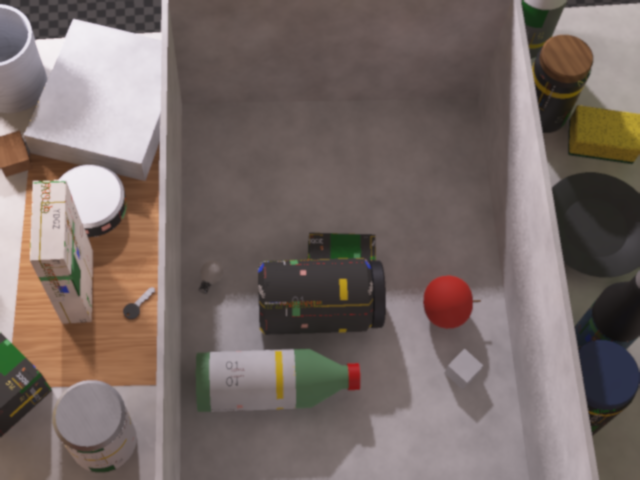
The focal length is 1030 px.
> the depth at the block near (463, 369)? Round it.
117cm.
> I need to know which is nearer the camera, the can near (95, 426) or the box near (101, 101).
The can.
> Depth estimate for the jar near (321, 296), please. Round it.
114cm.
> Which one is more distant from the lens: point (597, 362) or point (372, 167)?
Point (372, 167).
